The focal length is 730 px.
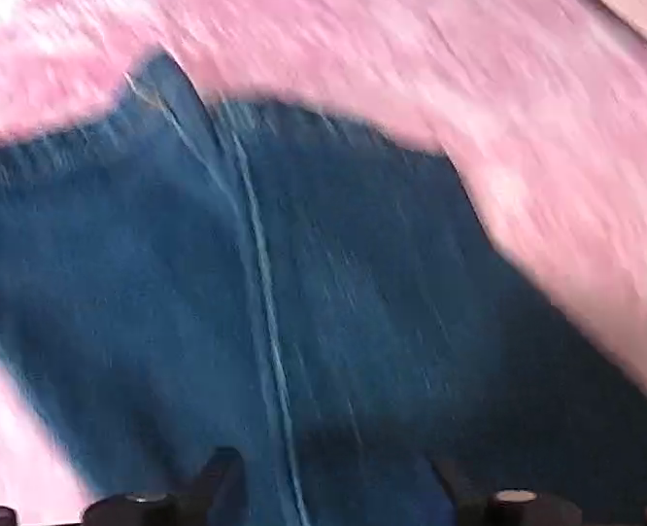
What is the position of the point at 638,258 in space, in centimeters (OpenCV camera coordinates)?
(15.4, -0.3, 33.3)

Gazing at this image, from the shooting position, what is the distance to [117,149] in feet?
0.858

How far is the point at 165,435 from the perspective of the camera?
21.0cm

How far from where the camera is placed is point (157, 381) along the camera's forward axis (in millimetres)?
219

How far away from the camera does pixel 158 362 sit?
0.222m

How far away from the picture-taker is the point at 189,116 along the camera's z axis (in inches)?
10.81

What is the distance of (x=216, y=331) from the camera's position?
0.766 feet

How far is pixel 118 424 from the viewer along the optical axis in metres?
0.207

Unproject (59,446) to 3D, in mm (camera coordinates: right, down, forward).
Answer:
(-77, 53, 197)

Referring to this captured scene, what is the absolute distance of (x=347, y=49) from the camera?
1.148 feet

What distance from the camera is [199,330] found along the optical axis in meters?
0.233

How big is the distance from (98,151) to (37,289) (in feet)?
0.207

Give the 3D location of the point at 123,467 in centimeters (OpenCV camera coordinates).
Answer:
(-5.8, 5.9, 20.0)
